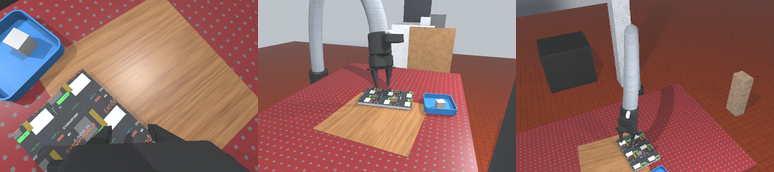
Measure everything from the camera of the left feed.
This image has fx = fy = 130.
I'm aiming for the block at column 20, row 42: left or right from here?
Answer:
left
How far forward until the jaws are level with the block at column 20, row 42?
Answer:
approximately 5.5 centimeters
